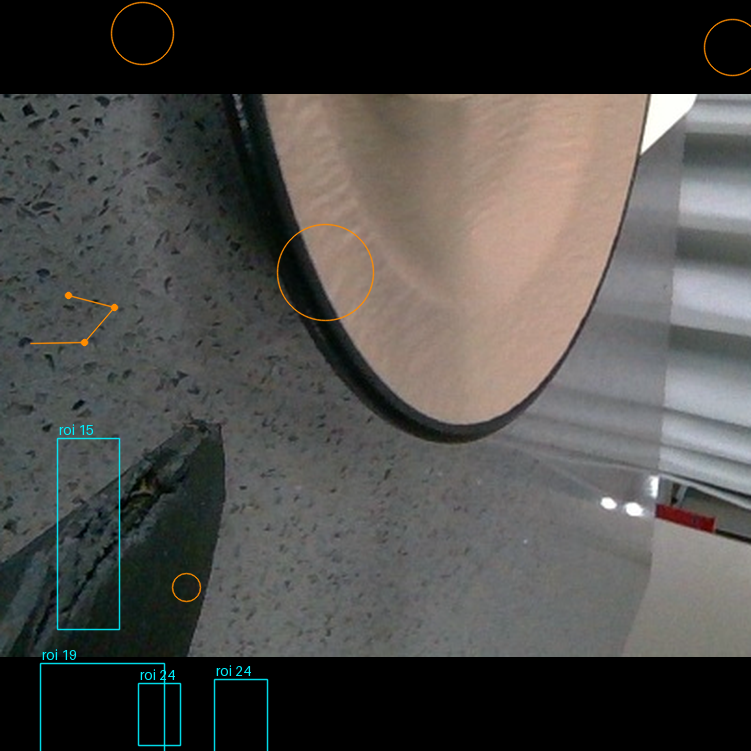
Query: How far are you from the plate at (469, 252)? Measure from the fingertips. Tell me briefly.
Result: I estimate 0.109 m.
